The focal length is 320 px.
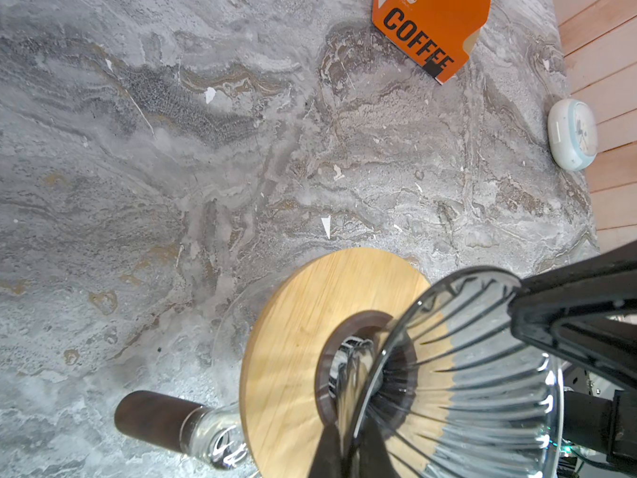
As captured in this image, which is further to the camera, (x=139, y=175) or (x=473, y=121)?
(x=473, y=121)

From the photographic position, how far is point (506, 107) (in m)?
0.443

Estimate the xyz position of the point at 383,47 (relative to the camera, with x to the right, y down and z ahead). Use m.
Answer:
(0.072, -0.192, 0.348)

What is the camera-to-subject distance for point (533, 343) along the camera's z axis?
0.116m

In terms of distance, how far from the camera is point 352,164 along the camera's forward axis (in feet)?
1.020

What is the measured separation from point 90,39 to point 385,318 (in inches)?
9.95

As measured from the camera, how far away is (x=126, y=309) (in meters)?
0.218

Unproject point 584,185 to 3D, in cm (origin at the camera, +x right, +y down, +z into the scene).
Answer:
(48.1, -9.0, 53.2)

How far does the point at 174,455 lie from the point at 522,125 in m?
0.553

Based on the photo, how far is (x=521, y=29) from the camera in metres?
0.485

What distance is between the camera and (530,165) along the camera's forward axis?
17.90 inches

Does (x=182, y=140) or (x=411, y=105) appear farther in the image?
(x=411, y=105)

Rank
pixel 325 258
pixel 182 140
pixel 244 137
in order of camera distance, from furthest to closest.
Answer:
pixel 244 137 → pixel 182 140 → pixel 325 258

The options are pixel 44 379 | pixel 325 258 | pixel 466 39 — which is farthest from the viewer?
pixel 466 39

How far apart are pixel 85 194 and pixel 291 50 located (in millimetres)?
196

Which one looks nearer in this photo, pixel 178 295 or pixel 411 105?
pixel 178 295

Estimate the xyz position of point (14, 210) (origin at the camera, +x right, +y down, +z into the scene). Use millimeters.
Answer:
(-174, -15, 202)

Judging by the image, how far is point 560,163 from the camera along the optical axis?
18.86 inches

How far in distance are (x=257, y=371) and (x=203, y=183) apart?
160mm

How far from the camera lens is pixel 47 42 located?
0.220 m

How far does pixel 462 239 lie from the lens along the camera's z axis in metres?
0.370

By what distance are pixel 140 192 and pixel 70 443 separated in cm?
14.9

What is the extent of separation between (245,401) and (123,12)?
25.7 cm
